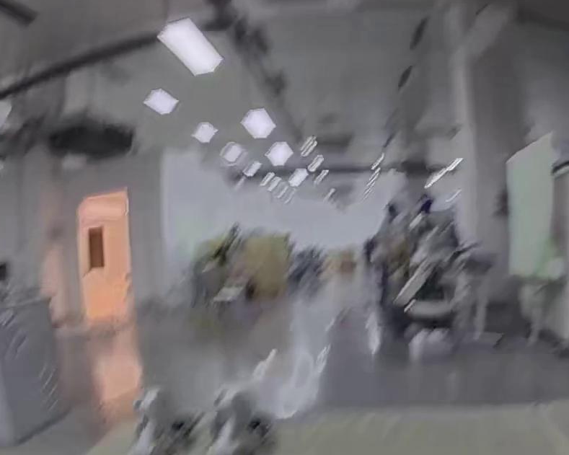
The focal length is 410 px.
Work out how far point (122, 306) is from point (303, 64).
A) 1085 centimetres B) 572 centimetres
B)

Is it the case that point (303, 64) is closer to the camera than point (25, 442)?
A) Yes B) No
B)

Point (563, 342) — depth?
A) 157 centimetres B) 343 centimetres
B)

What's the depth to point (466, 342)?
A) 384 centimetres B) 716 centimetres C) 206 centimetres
A)

